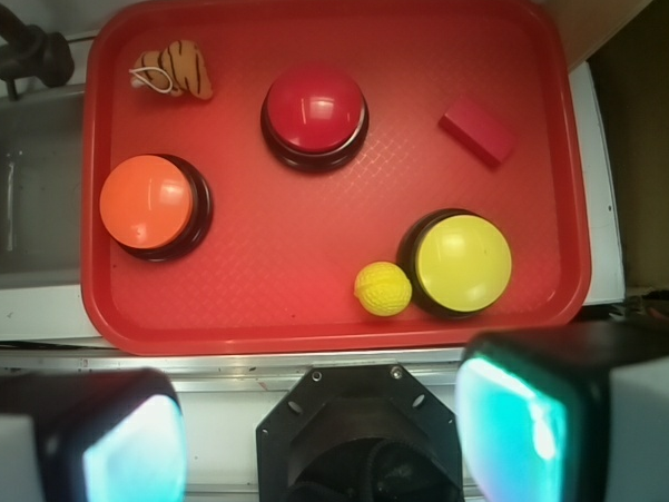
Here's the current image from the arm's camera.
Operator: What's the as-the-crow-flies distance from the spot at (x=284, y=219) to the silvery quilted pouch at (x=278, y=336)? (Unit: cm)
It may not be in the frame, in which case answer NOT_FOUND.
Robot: NOT_FOUND
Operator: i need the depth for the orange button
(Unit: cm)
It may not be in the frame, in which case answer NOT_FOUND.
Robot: 28.3 cm
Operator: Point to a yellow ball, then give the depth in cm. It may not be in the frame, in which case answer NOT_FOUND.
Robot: (x=383, y=289), 28.6 cm
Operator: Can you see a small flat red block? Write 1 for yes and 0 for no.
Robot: 1
